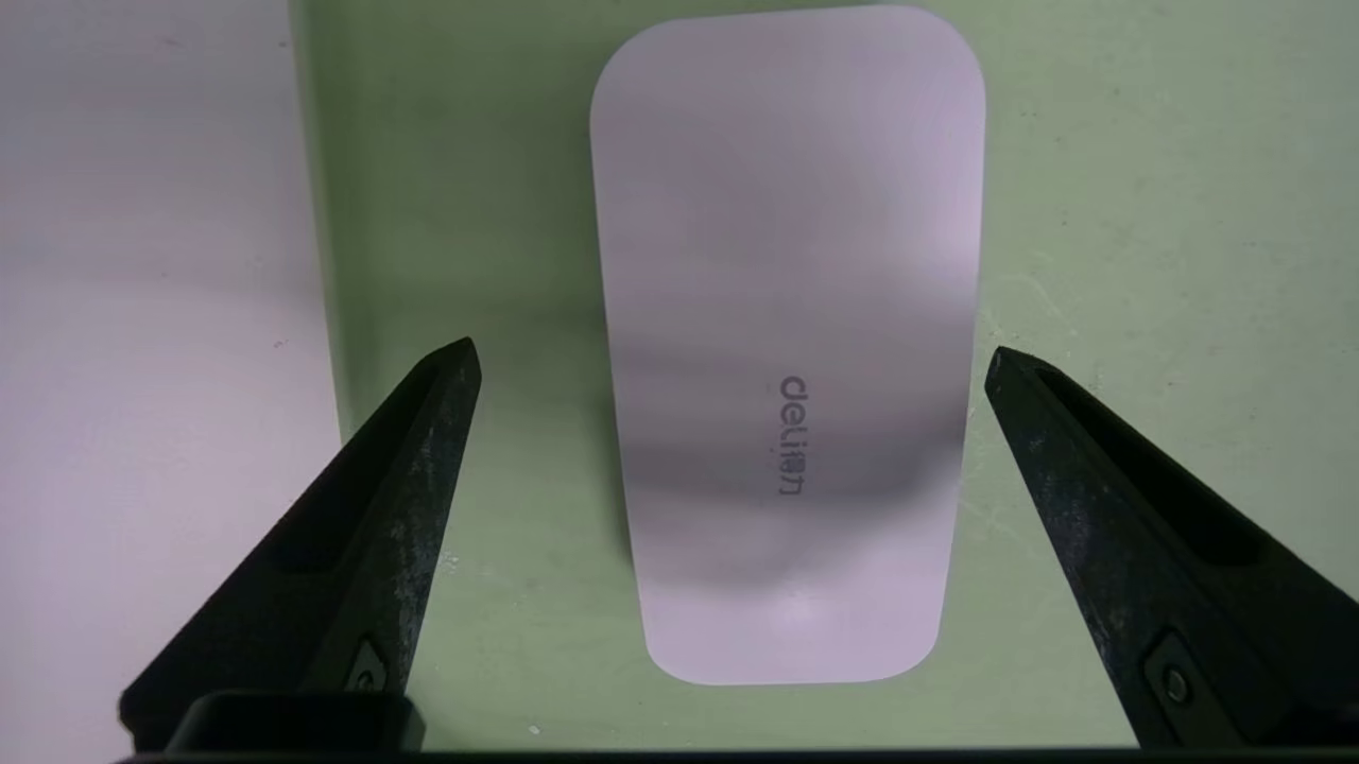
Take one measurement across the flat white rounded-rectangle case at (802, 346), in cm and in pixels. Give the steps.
Actual size ≈ 6.0 cm
Endpoints: (610, 356), (972, 338)
Size in the image = √((972 − 610)² + (356 − 338)²) = 362 px
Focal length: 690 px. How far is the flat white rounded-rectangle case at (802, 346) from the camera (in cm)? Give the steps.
Depth = focal length × actual size / size in the image = 690 × 6.0 / 362 = 11.4 cm
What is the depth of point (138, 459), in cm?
16.3
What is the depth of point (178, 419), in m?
0.16
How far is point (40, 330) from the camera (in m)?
0.15
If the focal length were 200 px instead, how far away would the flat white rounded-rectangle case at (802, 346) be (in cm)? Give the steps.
Depth = focal length × actual size / size in the image = 200 × 6.0 / 362 = 3.3 cm
